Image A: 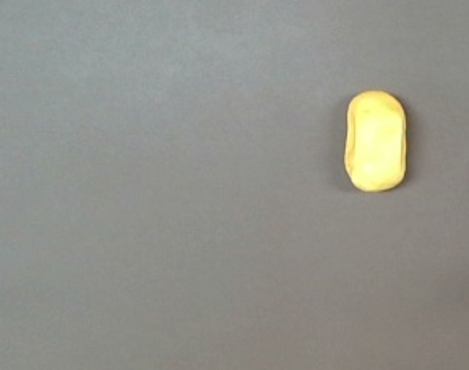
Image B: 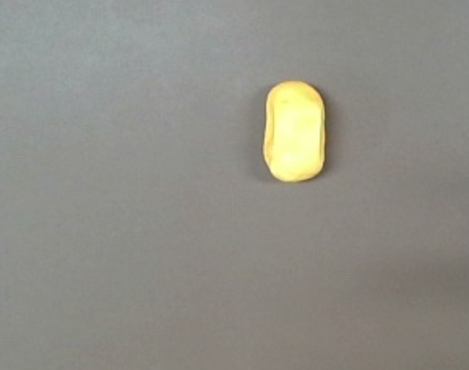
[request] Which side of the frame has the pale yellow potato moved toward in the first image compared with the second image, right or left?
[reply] right
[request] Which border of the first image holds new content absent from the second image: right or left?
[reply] left
